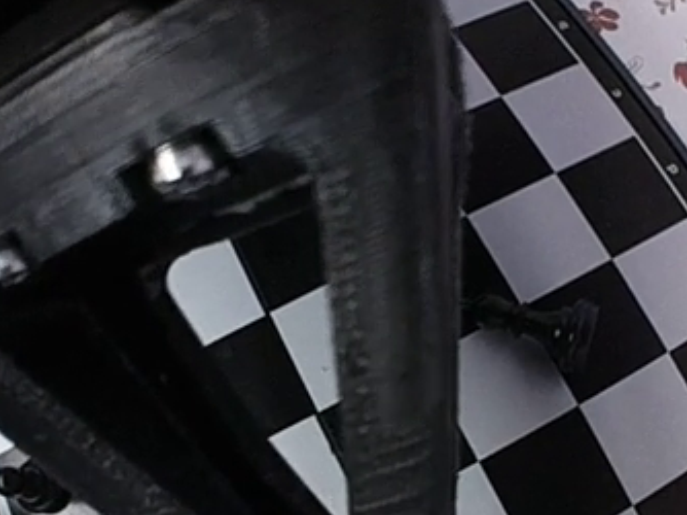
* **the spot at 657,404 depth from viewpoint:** 17.8 centimetres
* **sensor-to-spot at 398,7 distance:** 4.6 centimetres
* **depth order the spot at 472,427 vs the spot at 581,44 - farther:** the spot at 581,44
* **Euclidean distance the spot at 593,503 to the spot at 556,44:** 14.8 centimetres
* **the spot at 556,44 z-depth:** 22.3 centimetres
